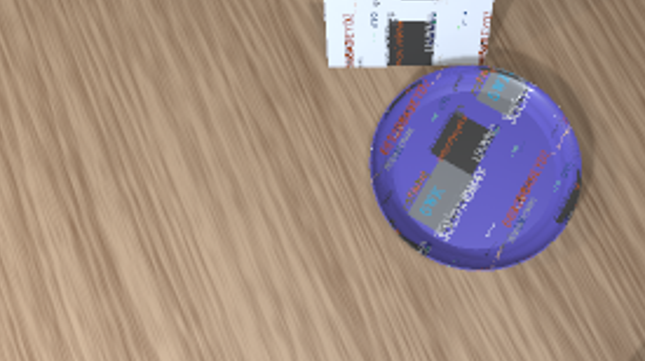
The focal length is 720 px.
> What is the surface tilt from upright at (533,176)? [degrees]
90
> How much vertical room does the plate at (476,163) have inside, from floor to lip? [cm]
1
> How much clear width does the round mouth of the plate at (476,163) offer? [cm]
14
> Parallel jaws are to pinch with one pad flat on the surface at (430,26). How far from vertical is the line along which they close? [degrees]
62
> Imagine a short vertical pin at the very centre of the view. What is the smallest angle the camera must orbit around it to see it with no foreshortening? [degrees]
76
